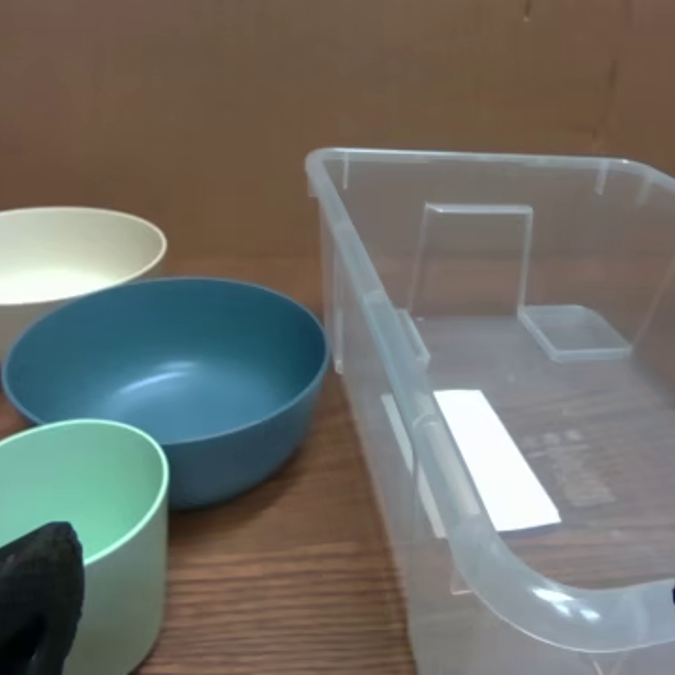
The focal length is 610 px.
### Should a rope on the mint cup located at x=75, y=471 be pulled leftwards to centre it in the frame?
[A] no
[B] yes
[A] no

### Want the mint cup farther from the image centre? Push it from which side, left or right?
[A] left
[B] right
[B] right

